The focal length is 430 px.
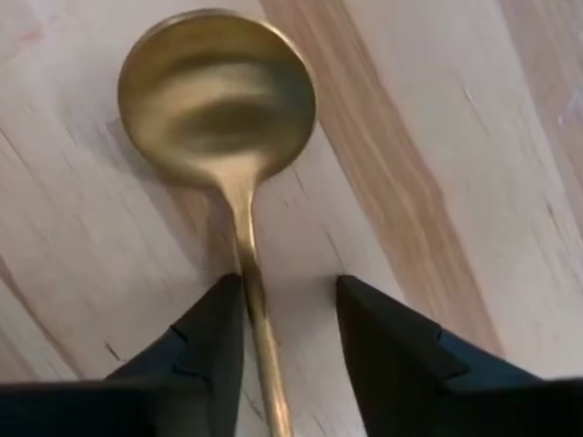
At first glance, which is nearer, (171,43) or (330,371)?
(171,43)

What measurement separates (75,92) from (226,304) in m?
0.05

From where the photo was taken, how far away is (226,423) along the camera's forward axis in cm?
7.2

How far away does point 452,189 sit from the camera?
94 millimetres

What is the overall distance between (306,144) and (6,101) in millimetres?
62

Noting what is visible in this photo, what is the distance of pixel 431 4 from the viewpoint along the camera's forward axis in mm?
82

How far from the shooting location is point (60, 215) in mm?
92

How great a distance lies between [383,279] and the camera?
100 mm

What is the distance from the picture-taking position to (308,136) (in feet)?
0.28

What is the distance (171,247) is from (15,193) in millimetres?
36

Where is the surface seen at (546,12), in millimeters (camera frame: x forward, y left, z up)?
(83, -47, 38)

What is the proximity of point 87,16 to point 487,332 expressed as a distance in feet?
0.36

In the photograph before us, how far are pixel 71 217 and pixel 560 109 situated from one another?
0.10 meters

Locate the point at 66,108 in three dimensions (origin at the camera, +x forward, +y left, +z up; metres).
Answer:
(0.085, 0.046, 0.023)

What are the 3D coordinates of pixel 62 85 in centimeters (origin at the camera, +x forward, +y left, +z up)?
(8.4, 4.6, 2.7)

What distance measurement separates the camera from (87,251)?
0.10m

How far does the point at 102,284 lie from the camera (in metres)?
0.10

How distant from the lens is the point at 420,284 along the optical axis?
0.10 m

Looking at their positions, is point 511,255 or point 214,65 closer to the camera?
point 214,65

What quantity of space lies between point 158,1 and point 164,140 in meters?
0.03

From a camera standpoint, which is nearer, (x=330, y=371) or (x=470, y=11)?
(x=470, y=11)
